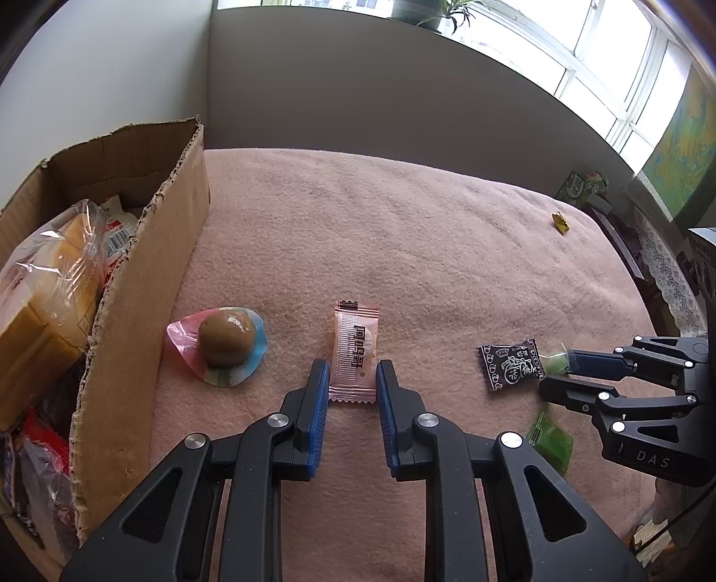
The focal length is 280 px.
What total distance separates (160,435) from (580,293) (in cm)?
33.6

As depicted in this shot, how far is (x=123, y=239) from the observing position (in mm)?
112

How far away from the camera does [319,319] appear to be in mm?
137

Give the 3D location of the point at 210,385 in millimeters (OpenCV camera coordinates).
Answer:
(-64, 39, 108)

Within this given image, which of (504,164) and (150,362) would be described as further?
(504,164)

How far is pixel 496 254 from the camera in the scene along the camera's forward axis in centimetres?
19.8

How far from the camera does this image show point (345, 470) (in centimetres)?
10.0

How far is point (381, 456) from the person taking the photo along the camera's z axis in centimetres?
10.6

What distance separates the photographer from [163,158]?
127 mm

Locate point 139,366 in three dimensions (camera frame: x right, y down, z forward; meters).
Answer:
(-0.080, 0.026, 0.078)

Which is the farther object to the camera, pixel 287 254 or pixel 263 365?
pixel 287 254

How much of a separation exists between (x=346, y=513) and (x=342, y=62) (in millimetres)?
672

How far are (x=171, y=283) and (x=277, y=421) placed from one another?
84mm

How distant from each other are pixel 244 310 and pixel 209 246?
0.164ft

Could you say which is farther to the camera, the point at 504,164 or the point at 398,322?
the point at 504,164

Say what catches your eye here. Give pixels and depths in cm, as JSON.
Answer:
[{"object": "cardboard box", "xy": [147, 287], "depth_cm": 8.2}, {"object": "pink candy packet", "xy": [356, 348], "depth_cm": 12.5}]

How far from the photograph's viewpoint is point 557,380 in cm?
12.5

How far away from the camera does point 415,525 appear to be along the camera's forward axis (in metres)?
0.089
